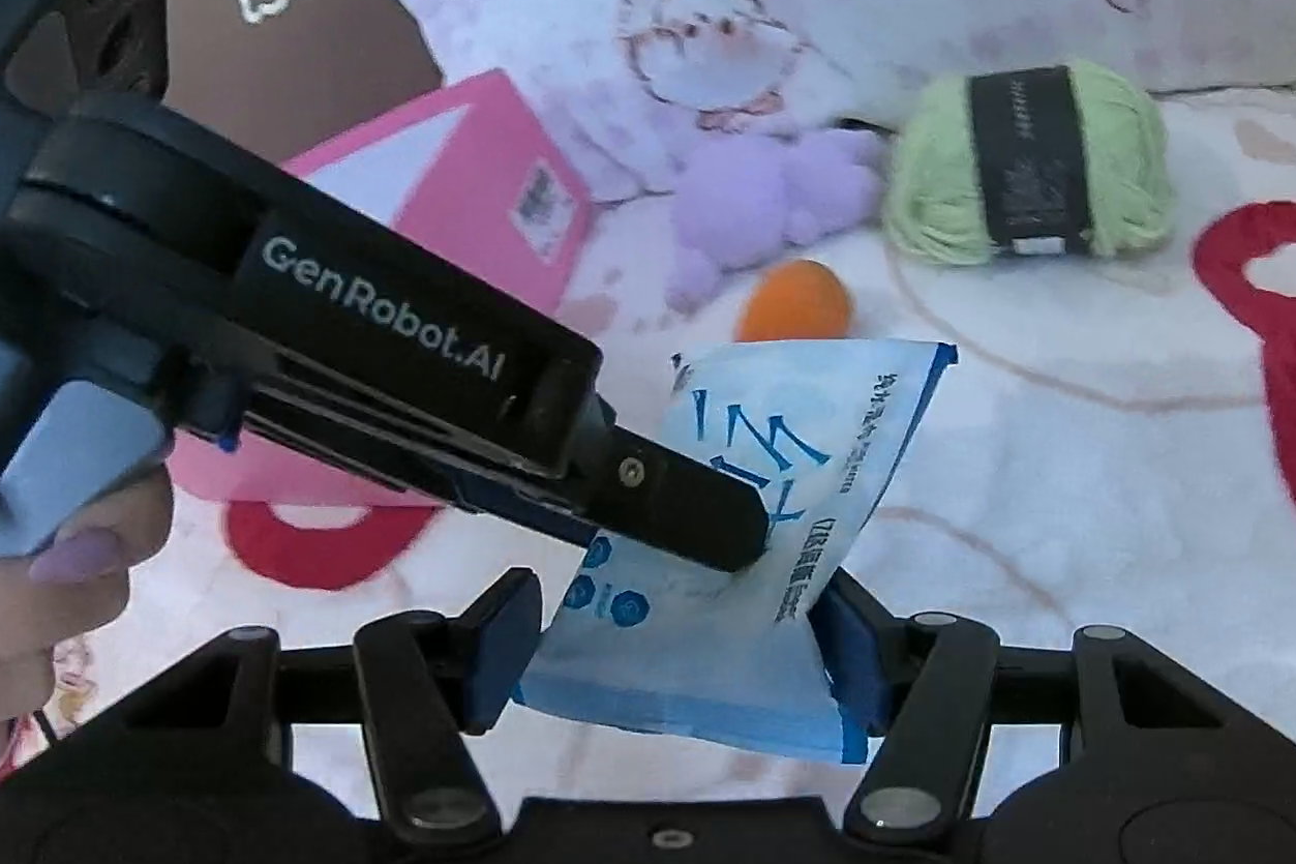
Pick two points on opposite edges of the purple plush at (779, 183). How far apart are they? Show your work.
True size ≈ 10.7 cm
Opposite edges: (674, 237), (875, 134)
Apparent size = √((875 - 674)² + (237 - 134)²) = 226 px
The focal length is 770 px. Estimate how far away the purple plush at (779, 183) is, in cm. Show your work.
Depth = focal length · true size / apparent size = 770 · 10.7 / 226 = 36.5 cm
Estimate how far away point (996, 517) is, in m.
0.235
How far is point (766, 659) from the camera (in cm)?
12.8
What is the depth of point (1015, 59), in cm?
31.3
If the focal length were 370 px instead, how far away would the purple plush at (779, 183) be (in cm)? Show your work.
Depth = focal length · true size / apparent size = 370 · 10.7 / 226 = 17.5 cm
